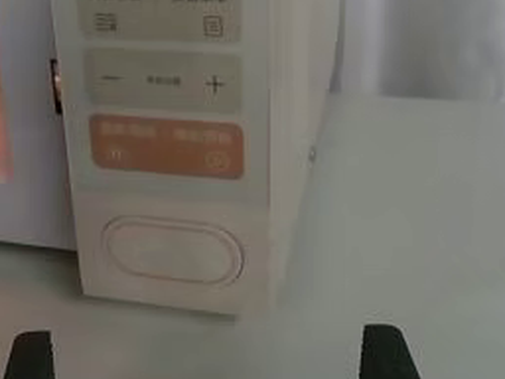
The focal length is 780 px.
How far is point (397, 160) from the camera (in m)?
0.452
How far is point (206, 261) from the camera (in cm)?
30.6
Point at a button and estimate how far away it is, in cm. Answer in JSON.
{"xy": [152, 247], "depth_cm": 31.0}
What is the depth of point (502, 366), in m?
0.301
